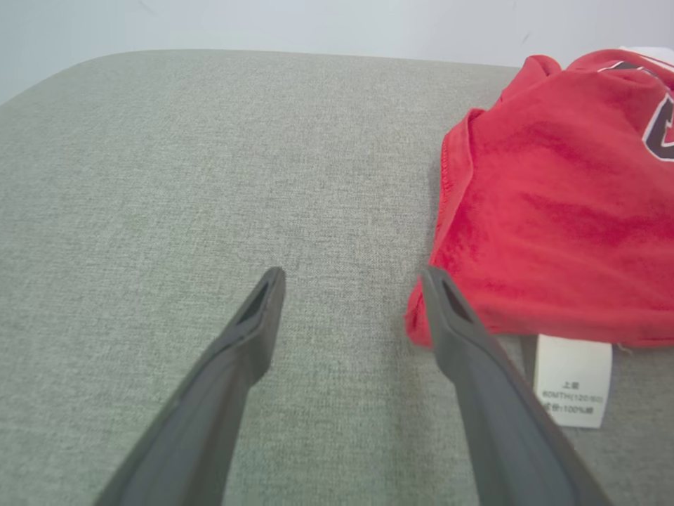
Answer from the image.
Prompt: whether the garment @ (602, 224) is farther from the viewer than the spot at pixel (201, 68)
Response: No.

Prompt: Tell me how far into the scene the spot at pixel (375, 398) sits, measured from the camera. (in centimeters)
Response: The depth is 12.6 cm.

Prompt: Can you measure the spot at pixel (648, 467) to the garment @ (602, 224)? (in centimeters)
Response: It's about 10.3 cm.

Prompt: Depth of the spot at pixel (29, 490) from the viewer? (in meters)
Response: 0.110 m or so.

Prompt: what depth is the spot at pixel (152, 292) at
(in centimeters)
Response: It's 15.3 cm away.

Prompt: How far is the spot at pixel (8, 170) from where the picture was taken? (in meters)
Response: 0.213 m from the camera.

